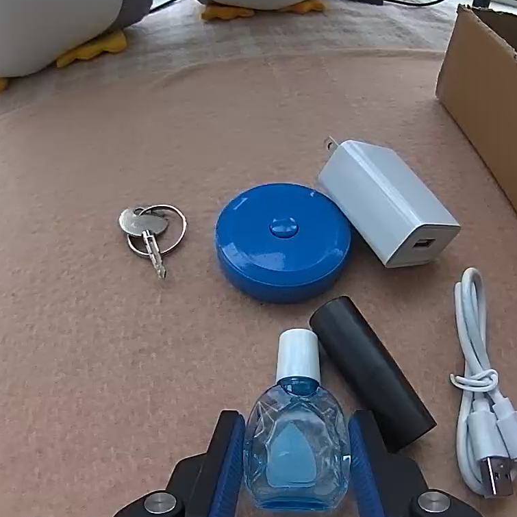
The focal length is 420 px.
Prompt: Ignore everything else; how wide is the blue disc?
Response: 4.7 centimetres

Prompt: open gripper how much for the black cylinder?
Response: 1.5 centimetres

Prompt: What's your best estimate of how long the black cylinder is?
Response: 5.0 centimetres

